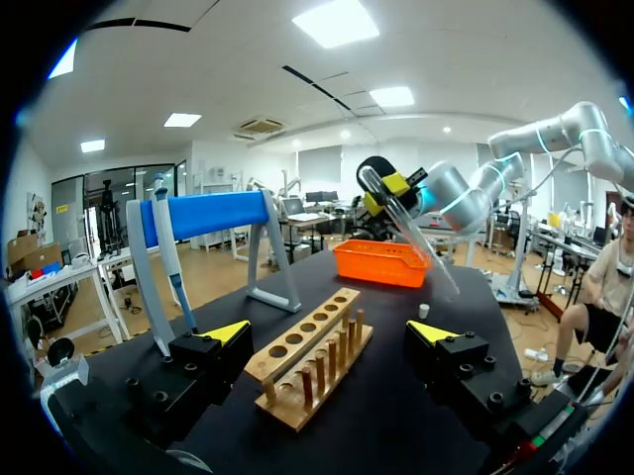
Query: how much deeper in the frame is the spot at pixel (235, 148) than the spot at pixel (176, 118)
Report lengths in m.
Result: 2.2 metres
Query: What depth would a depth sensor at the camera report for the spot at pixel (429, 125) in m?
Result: 3.3 metres
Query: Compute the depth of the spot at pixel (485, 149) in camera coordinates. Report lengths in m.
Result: 3.6 metres
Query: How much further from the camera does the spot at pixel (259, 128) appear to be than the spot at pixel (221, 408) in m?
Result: 3.6 metres
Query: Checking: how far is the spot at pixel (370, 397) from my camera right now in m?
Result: 0.2 metres
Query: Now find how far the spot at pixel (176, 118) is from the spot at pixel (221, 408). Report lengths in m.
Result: 4.0 metres
